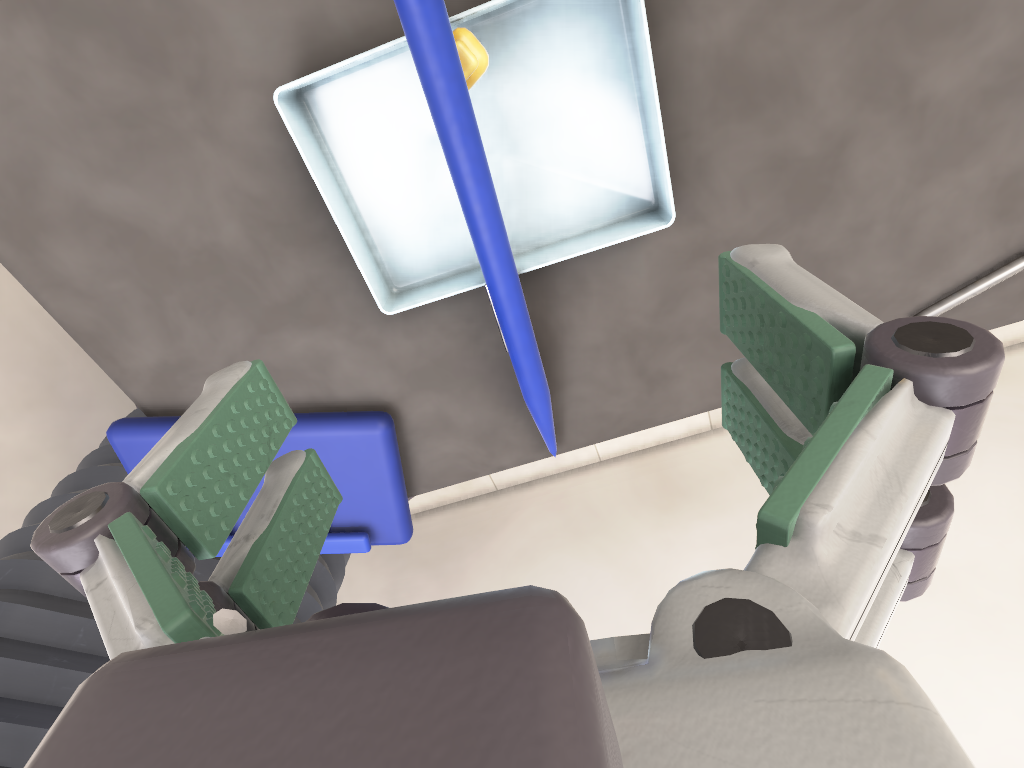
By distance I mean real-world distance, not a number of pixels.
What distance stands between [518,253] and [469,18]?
0.116 metres

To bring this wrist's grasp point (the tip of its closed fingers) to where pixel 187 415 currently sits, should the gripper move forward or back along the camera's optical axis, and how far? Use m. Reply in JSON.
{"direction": "back", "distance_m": 0.025}

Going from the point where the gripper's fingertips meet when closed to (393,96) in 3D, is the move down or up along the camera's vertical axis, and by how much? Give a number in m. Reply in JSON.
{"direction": "up", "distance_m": 0.148}

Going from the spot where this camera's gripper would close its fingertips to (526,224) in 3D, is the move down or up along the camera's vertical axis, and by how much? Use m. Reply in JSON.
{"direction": "up", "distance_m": 0.095}

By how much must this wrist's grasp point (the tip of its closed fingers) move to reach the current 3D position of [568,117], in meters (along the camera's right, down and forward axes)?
(0.032, -0.141, 0.131)

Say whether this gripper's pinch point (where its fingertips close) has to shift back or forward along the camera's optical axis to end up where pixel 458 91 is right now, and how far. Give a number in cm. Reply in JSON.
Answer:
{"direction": "forward", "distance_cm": 7.0}

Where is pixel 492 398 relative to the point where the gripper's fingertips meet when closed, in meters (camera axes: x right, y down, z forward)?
(-0.012, 0.008, 0.230)

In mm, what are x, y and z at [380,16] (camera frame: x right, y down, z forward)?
(-63, -175, 244)

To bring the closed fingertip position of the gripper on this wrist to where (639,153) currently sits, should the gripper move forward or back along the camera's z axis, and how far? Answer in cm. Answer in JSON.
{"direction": "forward", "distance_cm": 14.2}

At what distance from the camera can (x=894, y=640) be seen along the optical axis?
833 mm

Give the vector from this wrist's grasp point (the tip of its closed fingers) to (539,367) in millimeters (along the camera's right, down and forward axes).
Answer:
(19, -12, 178)

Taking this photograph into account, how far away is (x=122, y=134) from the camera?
0.270 meters

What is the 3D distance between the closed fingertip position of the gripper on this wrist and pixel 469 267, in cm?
19.0

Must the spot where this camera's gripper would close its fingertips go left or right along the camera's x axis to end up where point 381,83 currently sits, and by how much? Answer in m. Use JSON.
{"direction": "left", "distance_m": 0.063}

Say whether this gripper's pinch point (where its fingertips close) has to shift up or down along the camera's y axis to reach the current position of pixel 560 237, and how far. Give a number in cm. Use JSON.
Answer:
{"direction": "up", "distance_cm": 8.8}

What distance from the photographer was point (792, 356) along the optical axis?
0.091m

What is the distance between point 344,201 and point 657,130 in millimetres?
168

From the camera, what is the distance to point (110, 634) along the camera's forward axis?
0.234 feet

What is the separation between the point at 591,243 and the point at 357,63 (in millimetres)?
144

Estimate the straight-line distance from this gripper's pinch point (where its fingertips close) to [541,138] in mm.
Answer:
191
